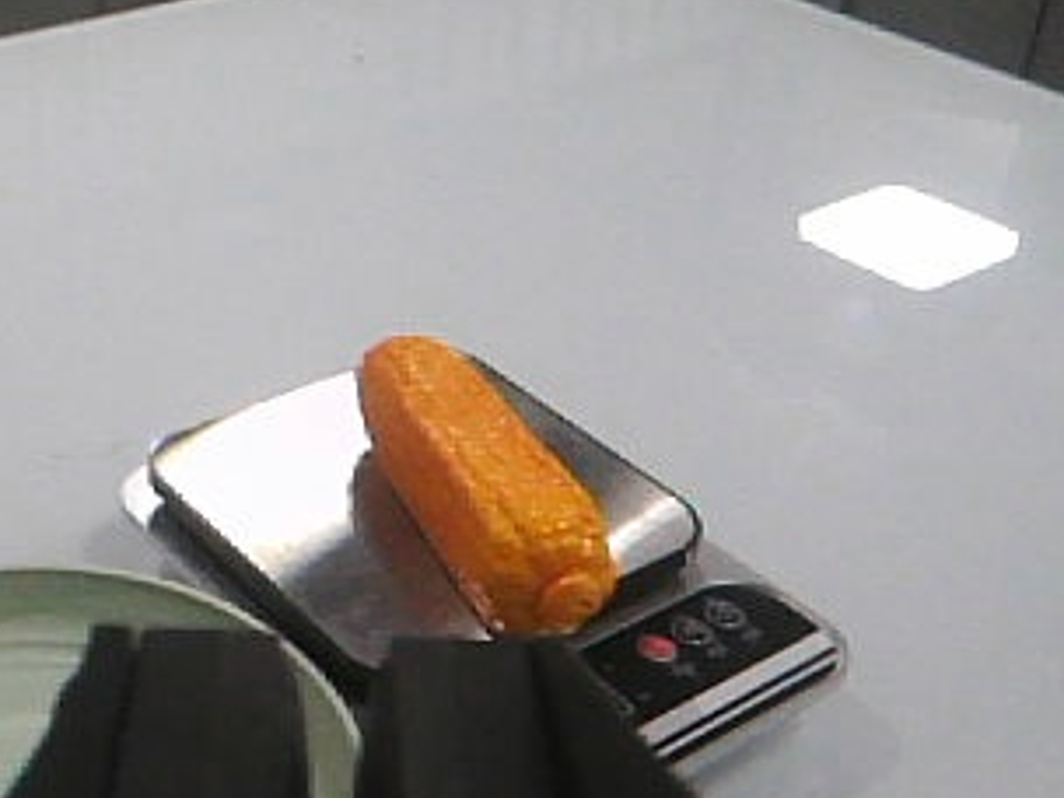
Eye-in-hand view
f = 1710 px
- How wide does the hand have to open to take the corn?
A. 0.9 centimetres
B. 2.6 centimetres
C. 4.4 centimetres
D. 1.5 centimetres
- C.
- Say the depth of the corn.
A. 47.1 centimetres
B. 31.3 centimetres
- A.
